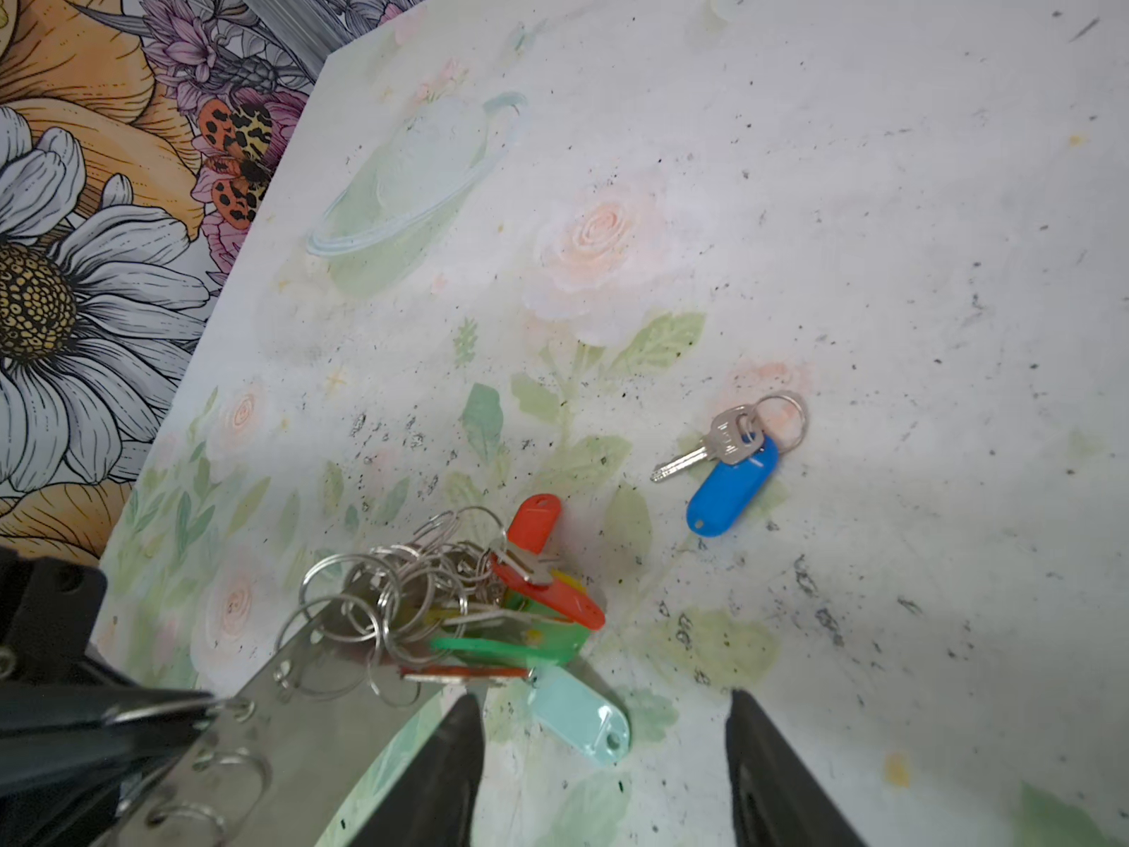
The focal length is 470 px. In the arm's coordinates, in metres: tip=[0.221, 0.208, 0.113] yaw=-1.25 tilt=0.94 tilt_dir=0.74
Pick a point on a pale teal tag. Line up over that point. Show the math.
Pale teal tag: pixel (583, 722)
Going straight down, the gripper lands at: (732, 679)
Offset right in the image ≈ -0.065 m
Offset up in the image ≈ -0.017 m
Image right, in the arm's axes = (cos(yaw), sin(yaw)) = (cos(-1.25), sin(-1.25)) = (0.315, -0.949)
Image up, in the arm's axes = (-sin(yaw), cos(yaw)) = (0.949, 0.315)
Move = offset right * image right + offset up * image up = -0.065 * (0.315, -0.949) + (-0.017) * (0.949, 0.315) = (-0.037, 0.056) m
Goal = tip + move = (0.221, 0.208) + (-0.037, 0.056) = (0.184, 0.264) m
Length of the move = sqrt((-0.037)^2 + 0.056^2) = 0.067 m
Lined up already (within 0.02 m)? 0.067 >= 0.02, so no
